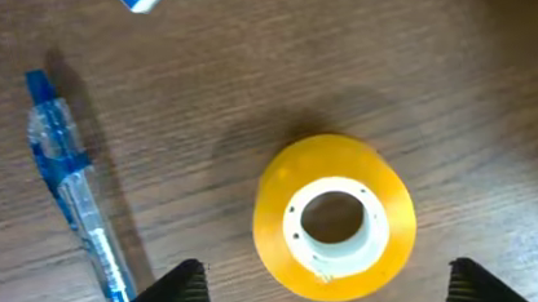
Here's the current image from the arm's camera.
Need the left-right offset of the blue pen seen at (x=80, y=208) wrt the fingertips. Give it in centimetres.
Left by 8.2 centimetres.
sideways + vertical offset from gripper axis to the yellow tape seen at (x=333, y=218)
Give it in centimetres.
Right by 0.1 centimetres / down by 2.7 centimetres.
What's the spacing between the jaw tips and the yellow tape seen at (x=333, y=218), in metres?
0.063 metres.
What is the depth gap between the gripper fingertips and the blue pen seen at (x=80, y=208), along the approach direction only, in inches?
1.6 inches.
